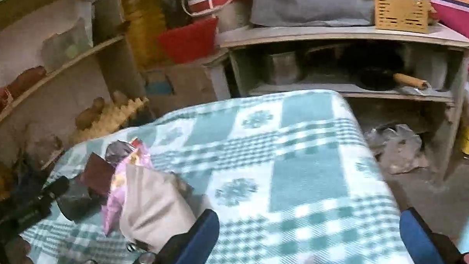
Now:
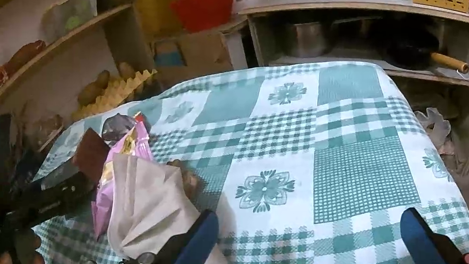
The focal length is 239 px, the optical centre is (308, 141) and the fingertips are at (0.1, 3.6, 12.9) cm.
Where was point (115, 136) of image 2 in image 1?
[116, 159]
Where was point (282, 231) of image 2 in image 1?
[246, 218]
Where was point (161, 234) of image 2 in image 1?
[160, 220]
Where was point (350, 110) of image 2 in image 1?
[304, 130]
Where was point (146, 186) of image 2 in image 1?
[149, 187]
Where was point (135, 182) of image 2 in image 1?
[142, 184]
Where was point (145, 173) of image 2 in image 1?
[149, 178]
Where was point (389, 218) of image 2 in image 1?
[323, 207]
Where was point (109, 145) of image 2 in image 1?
[112, 166]
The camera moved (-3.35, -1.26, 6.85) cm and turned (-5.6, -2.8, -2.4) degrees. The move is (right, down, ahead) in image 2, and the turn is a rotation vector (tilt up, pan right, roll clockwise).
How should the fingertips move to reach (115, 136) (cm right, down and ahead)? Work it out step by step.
In image 1: (116, 159)
Lens distortion: too large to triangulate
Depth by eye ≈ 21.7 cm
Right of the camera ≈ -23.0 cm
Down from the camera ≈ -0.6 cm
Offset = (right, down, depth) − fingertips = (-23.0, -0.6, 21.7) − (0.1, 3.6, 12.9) = (-23.1, -4.2, 8.8) cm
If I closed now, would that point be between the fingertips? no
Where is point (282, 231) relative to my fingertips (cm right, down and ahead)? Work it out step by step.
In image 1: (246, 218)
Lens distortion: small
Without the rotation = (246, 218) rotated by (5.6, 2.8, 2.4) degrees = (257, 190)
Shift in y = 190 − 231 = -41 px
Pixels from centre = 190 − 141 = 49 px
Depth = (focal length × move down − pixels from centre × move ahead) / shift = (239 × (-1.26) − 49 × 6.85) / (-41) = (-301.14 − 335.65) / (-41) = -636.79 / (-41) = 15.5 cm
Right of the camera ≈ -1.7 cm
Down from the camera ≈ 6.2 cm
Offset = (right, down, depth) − fingertips = (-1.7, 6.2, 15.5) − (0.1, 3.6, 12.9) = (-1.8, 2.6, 2.6) cm
If I closed now, would that point be between the fingertips? no
